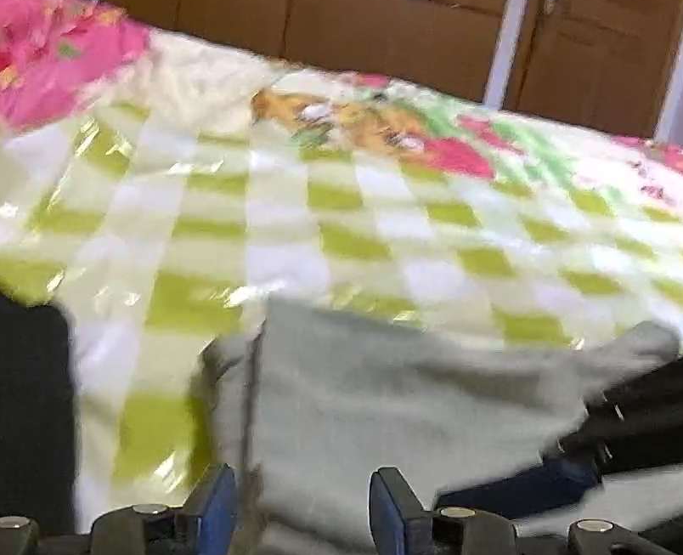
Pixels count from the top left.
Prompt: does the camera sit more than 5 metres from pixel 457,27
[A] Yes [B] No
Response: B

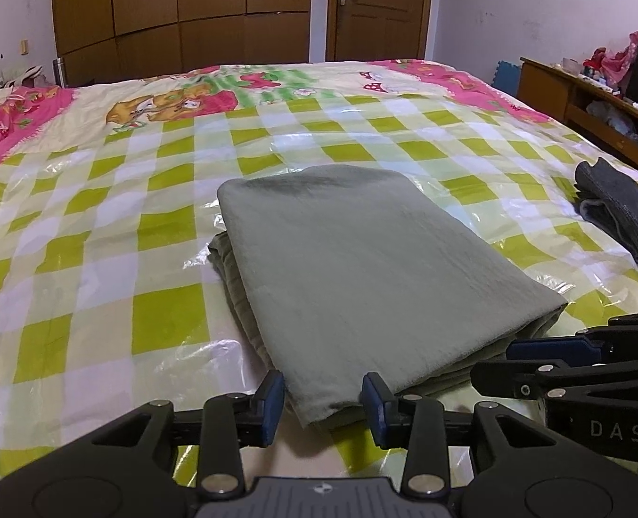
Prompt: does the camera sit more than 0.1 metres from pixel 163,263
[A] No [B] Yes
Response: B

